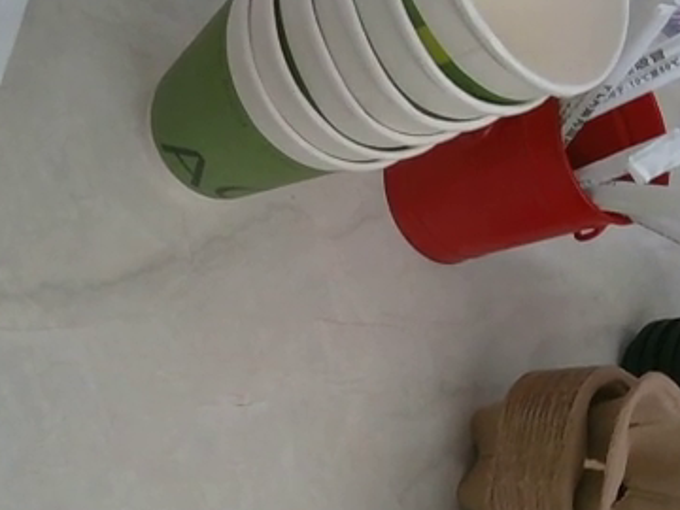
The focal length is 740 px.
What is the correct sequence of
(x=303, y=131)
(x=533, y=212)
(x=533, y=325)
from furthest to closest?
(x=533, y=325), (x=533, y=212), (x=303, y=131)

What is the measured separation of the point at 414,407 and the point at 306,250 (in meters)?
0.11

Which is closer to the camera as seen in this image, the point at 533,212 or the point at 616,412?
the point at 616,412

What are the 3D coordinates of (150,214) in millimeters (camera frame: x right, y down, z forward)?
(-86, -18, 333)

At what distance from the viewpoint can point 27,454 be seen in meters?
0.28

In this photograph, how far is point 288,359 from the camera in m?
0.37

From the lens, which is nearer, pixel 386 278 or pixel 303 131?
pixel 303 131

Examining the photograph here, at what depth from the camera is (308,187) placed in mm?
394

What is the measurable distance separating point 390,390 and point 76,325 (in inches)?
6.98

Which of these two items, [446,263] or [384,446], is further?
[446,263]

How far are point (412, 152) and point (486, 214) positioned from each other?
144 mm

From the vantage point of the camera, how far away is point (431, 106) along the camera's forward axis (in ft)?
0.74

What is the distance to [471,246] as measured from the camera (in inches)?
16.55

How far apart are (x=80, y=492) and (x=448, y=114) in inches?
8.10

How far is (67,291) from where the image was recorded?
0.30 metres

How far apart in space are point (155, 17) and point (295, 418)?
0.20 meters

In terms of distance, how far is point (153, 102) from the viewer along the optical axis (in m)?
0.33

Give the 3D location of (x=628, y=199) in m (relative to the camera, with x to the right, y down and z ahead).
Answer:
(0.126, -0.024, 0.337)

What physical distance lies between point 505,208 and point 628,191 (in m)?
0.07

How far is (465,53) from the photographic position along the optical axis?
0.20 metres

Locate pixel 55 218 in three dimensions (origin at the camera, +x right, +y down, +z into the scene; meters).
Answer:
(-0.119, -0.015, 0.306)

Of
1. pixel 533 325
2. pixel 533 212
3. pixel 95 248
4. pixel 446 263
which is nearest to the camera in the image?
pixel 95 248

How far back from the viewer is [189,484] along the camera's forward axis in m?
0.32
